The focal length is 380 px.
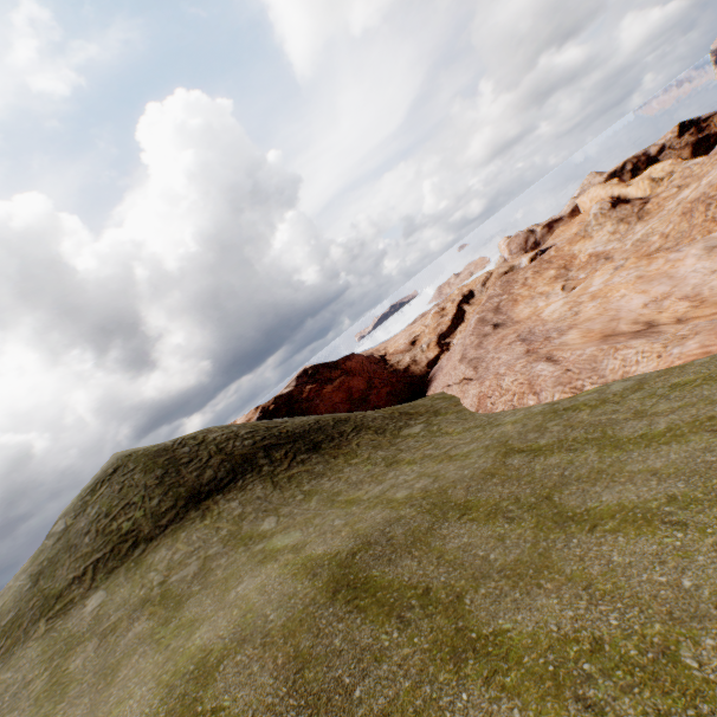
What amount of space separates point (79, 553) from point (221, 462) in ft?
22.9

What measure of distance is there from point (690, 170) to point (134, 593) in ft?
182

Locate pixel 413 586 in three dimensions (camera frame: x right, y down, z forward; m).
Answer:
(1.01, 4.20, 6.89)

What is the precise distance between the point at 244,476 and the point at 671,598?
17.8 m

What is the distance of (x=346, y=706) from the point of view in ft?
16.0

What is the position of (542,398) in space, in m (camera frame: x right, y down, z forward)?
(7.60, 1.67, 15.55)

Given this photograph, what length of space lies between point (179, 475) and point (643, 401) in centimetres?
2043

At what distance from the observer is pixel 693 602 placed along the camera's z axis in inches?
161

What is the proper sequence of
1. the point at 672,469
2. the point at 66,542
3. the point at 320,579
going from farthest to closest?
the point at 66,542 > the point at 320,579 > the point at 672,469

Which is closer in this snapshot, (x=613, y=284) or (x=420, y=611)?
(x=420, y=611)

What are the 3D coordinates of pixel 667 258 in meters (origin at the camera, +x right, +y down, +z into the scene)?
(16.48, -5.28, 20.10)

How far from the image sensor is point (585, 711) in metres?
3.58

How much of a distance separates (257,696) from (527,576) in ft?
14.7

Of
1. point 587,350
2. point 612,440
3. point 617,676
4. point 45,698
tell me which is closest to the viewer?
point 617,676

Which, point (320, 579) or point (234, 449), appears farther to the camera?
point (234, 449)

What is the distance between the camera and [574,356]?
15.9 meters

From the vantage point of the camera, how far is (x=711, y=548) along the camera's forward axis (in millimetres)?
4647

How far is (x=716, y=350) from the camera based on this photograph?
11086 mm

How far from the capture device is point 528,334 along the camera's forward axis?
2321 centimetres

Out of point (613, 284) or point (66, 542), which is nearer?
point (66, 542)

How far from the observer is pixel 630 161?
67.9 meters

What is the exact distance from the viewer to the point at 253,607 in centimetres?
828

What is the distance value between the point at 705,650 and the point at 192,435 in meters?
24.6
